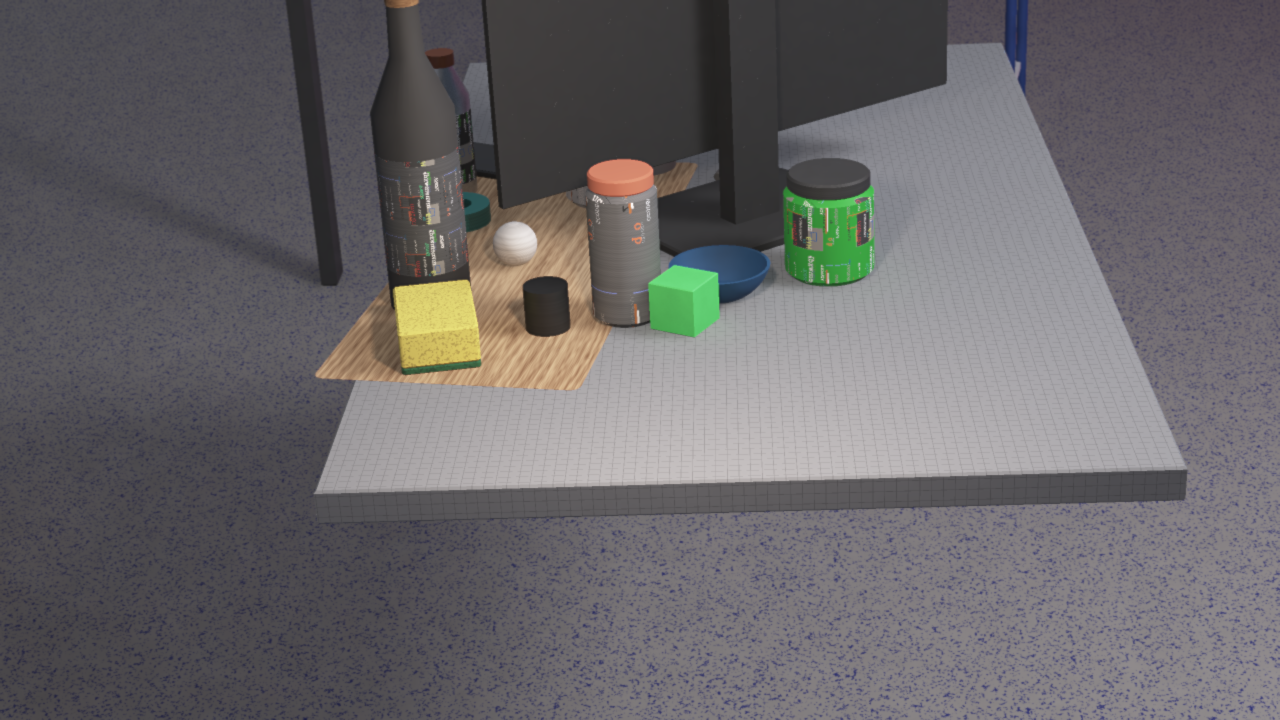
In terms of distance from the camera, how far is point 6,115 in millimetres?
5012

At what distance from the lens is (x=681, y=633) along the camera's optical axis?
2.781 m

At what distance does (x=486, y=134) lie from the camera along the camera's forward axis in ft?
7.734

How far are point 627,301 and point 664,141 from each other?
0.731ft

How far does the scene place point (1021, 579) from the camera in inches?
112.69

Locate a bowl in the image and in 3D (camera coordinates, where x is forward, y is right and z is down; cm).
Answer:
(729, 267), at (193.4, 8.4, -8.7)

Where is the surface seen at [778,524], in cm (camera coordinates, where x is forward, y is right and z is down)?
(303.3, 20.3, 24.2)

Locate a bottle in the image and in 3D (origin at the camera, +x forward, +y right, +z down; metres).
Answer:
(417, 162), at (1.833, -0.197, -0.175)

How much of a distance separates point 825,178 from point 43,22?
4.366m

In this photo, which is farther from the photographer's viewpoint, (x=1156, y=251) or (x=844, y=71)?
(x=1156, y=251)

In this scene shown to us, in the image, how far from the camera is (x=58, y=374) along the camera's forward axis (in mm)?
3636

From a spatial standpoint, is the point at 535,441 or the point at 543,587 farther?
the point at 543,587

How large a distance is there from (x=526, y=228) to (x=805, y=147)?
420 mm

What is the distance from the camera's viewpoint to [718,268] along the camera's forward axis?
1935 mm

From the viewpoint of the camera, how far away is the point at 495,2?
5.997 feet

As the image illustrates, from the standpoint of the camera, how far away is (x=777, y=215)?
6.743 ft

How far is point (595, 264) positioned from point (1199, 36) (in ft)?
11.966

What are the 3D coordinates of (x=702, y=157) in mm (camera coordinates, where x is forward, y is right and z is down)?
(2251, 68, -221)

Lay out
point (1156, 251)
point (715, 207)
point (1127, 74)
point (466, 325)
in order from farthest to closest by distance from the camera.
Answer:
point (1127, 74) > point (1156, 251) > point (715, 207) > point (466, 325)
